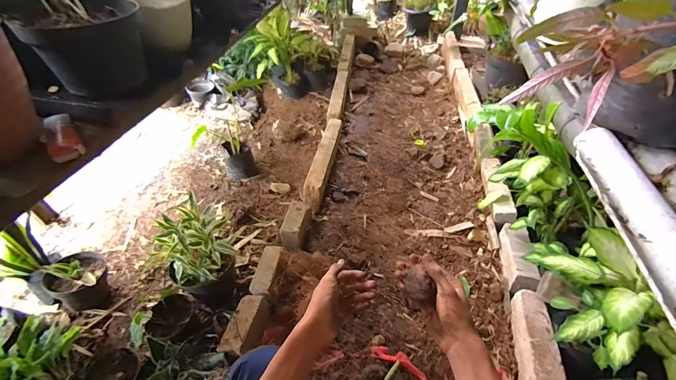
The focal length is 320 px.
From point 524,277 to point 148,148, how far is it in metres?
1.868

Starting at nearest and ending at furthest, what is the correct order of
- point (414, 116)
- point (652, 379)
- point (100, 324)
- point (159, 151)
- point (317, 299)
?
point (317, 299) < point (652, 379) < point (100, 324) < point (159, 151) < point (414, 116)

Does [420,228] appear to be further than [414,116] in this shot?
No

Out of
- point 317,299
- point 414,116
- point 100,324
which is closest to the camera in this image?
point 317,299

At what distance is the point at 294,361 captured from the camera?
43.1cm

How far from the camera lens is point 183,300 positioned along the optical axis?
100.4cm

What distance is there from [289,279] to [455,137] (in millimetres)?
1194

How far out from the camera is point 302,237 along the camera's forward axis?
48.67 inches

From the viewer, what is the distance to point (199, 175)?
1.603 meters

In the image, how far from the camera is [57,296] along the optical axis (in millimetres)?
1040

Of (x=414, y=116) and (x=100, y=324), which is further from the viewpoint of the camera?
(x=414, y=116)

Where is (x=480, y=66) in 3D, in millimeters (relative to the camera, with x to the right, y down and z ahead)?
(1065, -921, 2384)

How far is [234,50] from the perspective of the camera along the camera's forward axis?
2.088 m

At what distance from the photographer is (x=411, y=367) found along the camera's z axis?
932mm

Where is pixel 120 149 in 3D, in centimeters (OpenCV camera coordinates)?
(-112.7, -20.8, 165.6)

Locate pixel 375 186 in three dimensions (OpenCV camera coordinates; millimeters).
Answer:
(182, -15, 1541)

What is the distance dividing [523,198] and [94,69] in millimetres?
1211

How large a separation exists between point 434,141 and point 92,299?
1645mm

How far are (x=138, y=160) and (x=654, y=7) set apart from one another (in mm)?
1919

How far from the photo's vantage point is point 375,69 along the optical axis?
7.851 ft

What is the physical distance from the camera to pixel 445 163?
5.341ft

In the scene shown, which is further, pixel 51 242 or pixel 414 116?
pixel 414 116

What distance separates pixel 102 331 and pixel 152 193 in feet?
2.200
